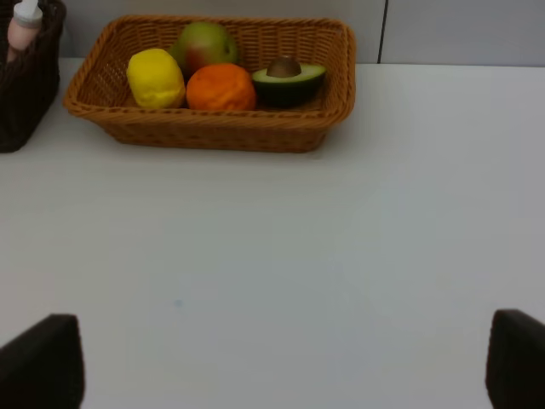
Query: How much distance separates the camera from the pink bottle? Use mm.
Result: Approximately 554 mm
